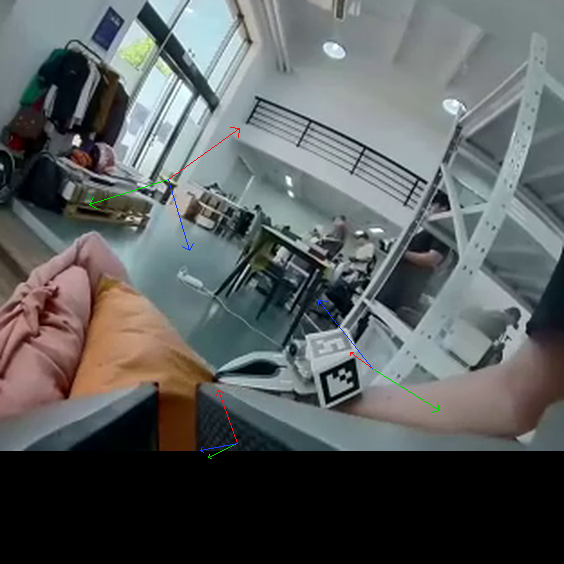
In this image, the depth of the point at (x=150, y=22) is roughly 10.4 feet.
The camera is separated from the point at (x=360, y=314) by 4.0 feet.
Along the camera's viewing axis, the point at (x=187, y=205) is 16.8 feet out.
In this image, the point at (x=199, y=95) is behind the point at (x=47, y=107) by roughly 11.4 feet.
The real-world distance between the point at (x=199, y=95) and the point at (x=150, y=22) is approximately 6.9 feet.
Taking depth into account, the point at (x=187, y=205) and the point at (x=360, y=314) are 14.8 feet apart.
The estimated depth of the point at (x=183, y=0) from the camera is 11.8 feet.
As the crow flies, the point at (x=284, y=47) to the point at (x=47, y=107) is 19.5 feet.
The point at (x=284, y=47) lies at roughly 20.8 feet from the camera.
